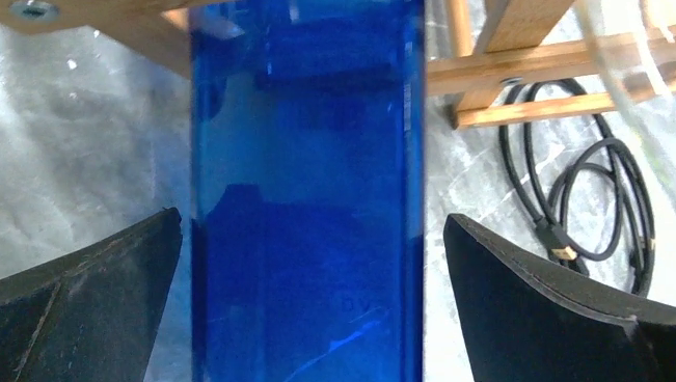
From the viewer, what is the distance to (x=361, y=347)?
0.11 m

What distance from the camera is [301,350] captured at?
114 millimetres

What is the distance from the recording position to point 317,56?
0.359ft

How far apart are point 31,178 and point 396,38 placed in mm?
126

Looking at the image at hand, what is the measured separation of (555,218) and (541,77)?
17.8 cm

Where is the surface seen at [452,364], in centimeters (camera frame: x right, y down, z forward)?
(6.4, 9.7, 25.8)

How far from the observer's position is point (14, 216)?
0.14m

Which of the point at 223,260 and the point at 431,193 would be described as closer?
the point at 223,260

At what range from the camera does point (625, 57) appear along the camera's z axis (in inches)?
5.21

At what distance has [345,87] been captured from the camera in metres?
0.11

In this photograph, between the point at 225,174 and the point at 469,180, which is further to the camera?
the point at 469,180

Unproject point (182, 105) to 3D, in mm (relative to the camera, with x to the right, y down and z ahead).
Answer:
(-63, -34, 178)

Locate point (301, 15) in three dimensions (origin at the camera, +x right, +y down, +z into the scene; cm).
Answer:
(-0.9, -4.3, 10.9)

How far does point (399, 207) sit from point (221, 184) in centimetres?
4.5

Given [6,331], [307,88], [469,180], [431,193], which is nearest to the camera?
[6,331]

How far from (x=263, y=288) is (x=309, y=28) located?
65 mm

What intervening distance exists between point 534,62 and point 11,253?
0.19 m

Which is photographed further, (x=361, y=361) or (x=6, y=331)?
(x=361, y=361)

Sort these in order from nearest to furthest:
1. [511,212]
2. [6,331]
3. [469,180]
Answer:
[6,331] → [469,180] → [511,212]

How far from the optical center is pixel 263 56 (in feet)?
0.36

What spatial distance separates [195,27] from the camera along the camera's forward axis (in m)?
0.11

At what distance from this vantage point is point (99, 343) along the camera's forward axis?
100 millimetres
